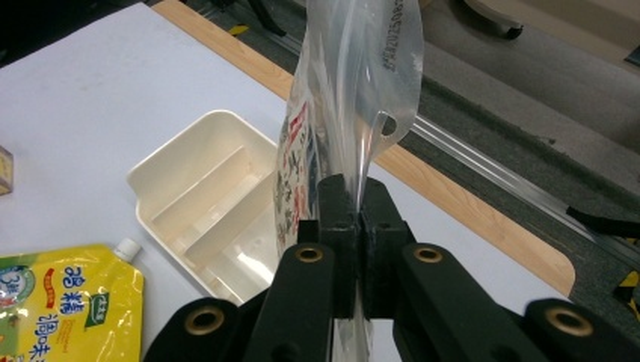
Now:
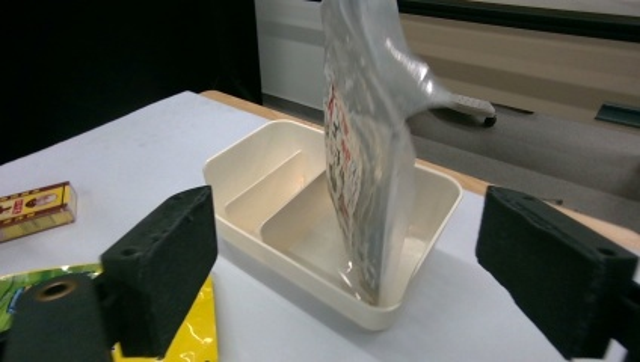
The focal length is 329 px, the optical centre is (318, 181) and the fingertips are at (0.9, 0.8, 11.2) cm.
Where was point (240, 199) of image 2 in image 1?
[168, 212]
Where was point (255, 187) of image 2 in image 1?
[186, 196]
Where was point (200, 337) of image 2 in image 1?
[118, 351]
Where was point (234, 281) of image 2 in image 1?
[164, 276]
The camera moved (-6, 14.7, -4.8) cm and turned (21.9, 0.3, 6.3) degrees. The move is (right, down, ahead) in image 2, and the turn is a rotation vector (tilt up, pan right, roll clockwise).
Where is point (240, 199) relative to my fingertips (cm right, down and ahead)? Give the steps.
Same point in image 1: (168, 212)
Lens distortion: small
Corrected for the turn = (168, 212) rotated by (-21.9, -0.3, -6.3) degrees = (158, 371)
Shift in y = 371 - 199 = 172 px
Pixels from centre = 371 - 181 = 190 px
Depth = (focal length * move down - pixels from centre * move ahead) / shift = (329 * 14.7 - 190 * (-4.8)) / 172 = (4836.3 - (-912)) / 172 = 5748.3 / 172 = 33.4 cm
Right of the camera = (x - centre x) * depth / focal length = (240 - 318) * 33.4 / 329 = -7.9 cm
Down from the camera = (y - centre y) * depth / focal length = (199 - 181) * 33.4 / 329 = 1.8 cm
Offset = (right, down, depth) - fingertips = (-7.9, 1.8, 33.4) - (0.9, 0.8, 11.2) = (-8.8, 1.0, 22.2) cm
Would closing now pinch that exact spot? no
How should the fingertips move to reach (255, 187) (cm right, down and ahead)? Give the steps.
Same point in image 1: (186, 196)
Lens distortion: small
Corrected for the turn = (186, 196) rotated by (-21.9, -0.3, -6.3) degrees = (180, 348)
Shift in y = 348 - 187 = 161 px
Pixels from centre = 348 - 181 = 167 px
Depth = (focal length * move down - pixels from centre * move ahead) / shift = (329 * 14.7 - 167 * (-4.8)) / 161 = (4836.3 - (-801.6)) / 161 = 5637.9 / 161 = 35.0 cm
Right of the camera = (x - centre x) * depth / focal length = (255 - 318) * 35.0 / 329 = -6.7 cm
Down from the camera = (y - centre y) * depth / focal length = (187 - 181) * 35.0 / 329 = 0.6 cm
Offset = (right, down, depth) - fingertips = (-6.7, 0.6, 35.0) - (0.9, 0.8, 11.2) = (-7.6, -0.2, 23.8) cm
Would closing now pinch that exact spot? no
